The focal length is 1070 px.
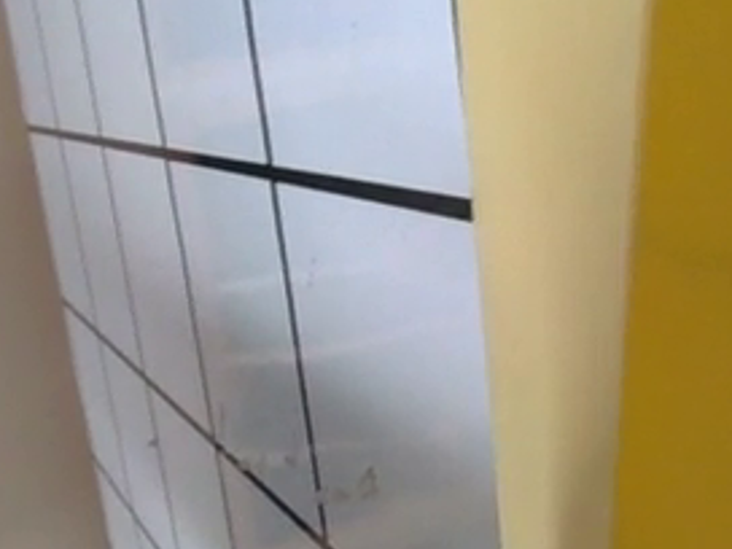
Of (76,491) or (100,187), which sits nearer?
(100,187)

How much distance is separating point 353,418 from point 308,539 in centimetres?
6.9

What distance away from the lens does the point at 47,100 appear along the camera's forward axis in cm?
54.7

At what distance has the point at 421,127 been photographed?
0.610 feet

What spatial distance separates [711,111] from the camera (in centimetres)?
9.8

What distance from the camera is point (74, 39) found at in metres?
0.45

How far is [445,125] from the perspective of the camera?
0.18 metres

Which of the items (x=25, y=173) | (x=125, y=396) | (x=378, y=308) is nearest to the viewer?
(x=378, y=308)

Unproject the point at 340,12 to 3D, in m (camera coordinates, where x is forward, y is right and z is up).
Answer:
(0.206, -0.004, 0.050)

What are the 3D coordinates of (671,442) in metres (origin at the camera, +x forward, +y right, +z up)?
(0.107, 0.032, -0.017)

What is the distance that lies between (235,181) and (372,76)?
3.88 inches

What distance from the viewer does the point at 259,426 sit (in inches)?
12.54

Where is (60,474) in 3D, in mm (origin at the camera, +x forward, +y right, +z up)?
(697, -192, -128)

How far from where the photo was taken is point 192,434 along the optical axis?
405mm

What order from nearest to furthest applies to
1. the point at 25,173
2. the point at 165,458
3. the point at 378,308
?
the point at 378,308, the point at 165,458, the point at 25,173

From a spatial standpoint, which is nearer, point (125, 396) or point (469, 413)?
point (469, 413)

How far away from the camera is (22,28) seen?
568 mm

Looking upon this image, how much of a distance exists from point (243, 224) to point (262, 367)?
4.1cm

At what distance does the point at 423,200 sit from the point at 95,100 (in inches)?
10.93

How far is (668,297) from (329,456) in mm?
173

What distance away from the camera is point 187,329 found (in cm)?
37.8

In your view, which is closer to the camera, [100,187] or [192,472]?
[192,472]

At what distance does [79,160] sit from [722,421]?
17.18 inches
